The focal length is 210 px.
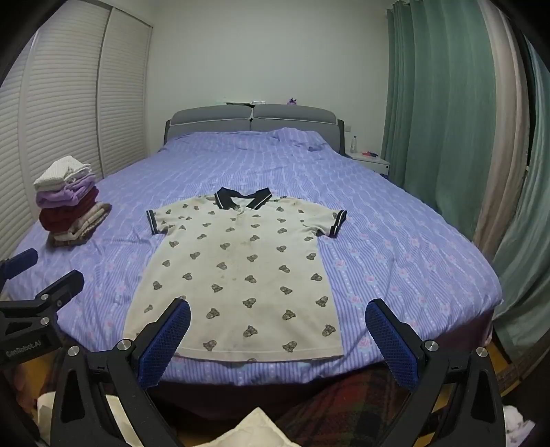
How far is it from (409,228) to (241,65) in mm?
2312

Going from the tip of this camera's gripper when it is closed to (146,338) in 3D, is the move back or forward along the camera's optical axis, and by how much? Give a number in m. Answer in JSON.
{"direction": "back", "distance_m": 0.060}

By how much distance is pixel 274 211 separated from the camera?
1.893 ft

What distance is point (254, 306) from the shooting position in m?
0.340

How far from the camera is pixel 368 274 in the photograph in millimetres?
398

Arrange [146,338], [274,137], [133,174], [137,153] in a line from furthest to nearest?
[137,153] → [274,137] → [133,174] → [146,338]

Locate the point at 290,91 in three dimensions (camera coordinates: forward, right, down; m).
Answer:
(1.910, 0.141, -1.563)

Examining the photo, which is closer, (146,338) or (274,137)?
(146,338)

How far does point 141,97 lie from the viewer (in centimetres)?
170.7

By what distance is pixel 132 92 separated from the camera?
151.3 cm

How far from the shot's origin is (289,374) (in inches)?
10.84

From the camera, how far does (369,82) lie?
1.772 m

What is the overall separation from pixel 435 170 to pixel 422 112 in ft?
1.808

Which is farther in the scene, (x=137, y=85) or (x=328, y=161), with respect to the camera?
(x=137, y=85)

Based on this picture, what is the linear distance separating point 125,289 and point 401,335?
443 millimetres

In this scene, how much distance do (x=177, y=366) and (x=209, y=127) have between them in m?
2.084

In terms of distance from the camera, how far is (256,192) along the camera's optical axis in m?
0.661

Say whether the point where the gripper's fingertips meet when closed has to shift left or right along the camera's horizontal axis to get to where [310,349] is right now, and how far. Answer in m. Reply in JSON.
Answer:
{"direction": "right", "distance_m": 0.048}

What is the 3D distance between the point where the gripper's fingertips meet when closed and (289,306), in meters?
0.227

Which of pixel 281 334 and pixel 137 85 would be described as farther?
pixel 137 85

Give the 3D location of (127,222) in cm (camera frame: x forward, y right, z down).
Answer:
(49.7, -43.0, -4.0)

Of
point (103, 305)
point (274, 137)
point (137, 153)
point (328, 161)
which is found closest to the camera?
point (103, 305)

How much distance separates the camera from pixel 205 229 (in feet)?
1.598

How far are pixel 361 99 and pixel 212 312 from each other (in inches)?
99.15

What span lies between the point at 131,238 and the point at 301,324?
0.451 m

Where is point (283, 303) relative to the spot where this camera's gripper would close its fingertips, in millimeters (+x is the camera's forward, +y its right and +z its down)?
(215, 8, 75)

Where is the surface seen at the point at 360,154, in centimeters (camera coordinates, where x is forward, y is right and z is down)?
(221.3, 96.0, -95.4)
